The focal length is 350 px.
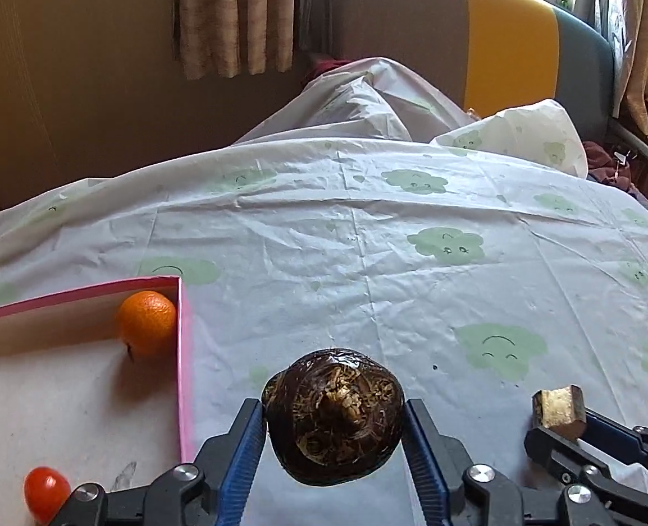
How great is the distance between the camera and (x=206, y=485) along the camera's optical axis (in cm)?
6.5

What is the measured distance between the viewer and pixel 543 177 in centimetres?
38.2

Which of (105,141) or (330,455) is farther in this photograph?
(105,141)

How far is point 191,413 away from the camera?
0.521 feet

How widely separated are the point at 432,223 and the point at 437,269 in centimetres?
5.6

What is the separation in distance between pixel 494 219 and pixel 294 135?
30.0 cm

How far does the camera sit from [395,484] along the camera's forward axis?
0.138 m

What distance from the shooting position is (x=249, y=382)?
0.583 feet

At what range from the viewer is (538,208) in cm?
32.4

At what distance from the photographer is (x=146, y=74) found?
2.941 feet

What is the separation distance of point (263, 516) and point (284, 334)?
0.346 ft

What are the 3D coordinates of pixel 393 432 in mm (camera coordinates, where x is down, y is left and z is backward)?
(53, -22, -99)

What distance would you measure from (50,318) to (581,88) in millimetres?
1492

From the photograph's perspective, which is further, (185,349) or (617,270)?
(617,270)

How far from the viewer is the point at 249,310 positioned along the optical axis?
0.702 feet

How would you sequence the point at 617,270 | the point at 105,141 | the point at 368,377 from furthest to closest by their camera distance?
1. the point at 105,141
2. the point at 617,270
3. the point at 368,377

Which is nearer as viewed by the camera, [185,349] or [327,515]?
[327,515]

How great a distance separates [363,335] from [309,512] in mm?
107

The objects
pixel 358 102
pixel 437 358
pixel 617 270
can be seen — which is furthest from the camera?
pixel 358 102

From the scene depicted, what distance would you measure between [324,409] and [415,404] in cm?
3.0

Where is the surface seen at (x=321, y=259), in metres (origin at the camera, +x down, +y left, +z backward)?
(-0.003, 0.002, -0.248)

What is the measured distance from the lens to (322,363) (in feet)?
0.366

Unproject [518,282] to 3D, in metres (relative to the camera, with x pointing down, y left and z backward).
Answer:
(0.011, -0.154, -0.243)
